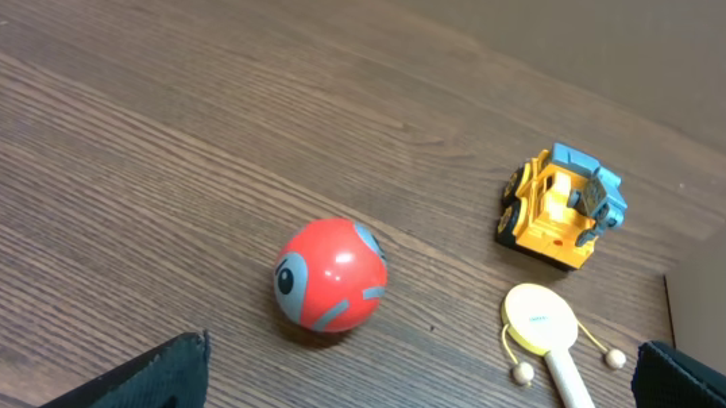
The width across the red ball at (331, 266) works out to 0.055m.
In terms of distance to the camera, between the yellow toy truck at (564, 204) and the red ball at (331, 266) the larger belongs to the yellow toy truck.
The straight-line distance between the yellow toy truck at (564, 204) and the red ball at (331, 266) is 0.166m.
